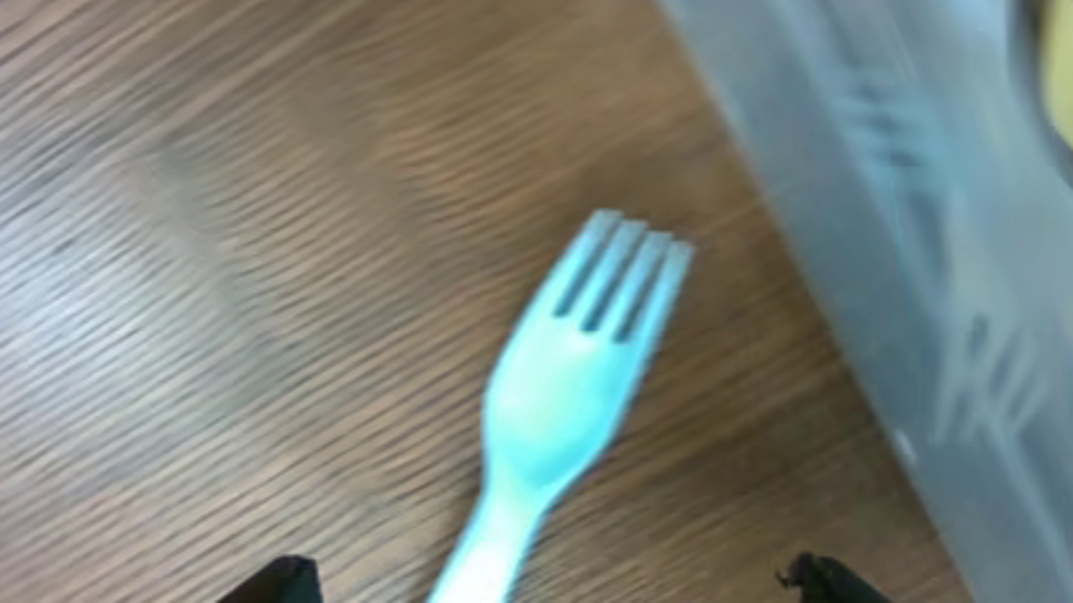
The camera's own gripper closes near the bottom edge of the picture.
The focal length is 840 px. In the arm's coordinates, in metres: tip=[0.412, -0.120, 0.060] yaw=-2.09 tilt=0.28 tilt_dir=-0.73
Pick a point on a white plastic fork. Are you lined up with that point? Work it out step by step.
White plastic fork: at (581, 342)
Going straight down, the gripper lands at: (539, 414)
Gap right in the image ≈ 0.008 m
Gap up in the image ≈ 0.014 m
Image right, in the arm's axes = (cos(yaw), sin(yaw)) = (cos(-2.09), sin(-2.09)) = (-0.496, -0.868)
Image up, in the arm's axes = (-sin(yaw), cos(yaw)) = (0.868, -0.496)
Move = gap right * image right + gap up * image up = 0.008 * (-0.496, -0.868) + 0.014 * (0.868, -0.496) = (0.008, -0.014) m
New position = tip + move = (0.412, -0.120) + (0.008, -0.014) = (0.420, -0.134) m
Distance to move = sqrt(0.008^2 + (-0.014)^2) = 0.016 m
Lined up (within 0.02 m)? 0.016 < 0.02, so yes
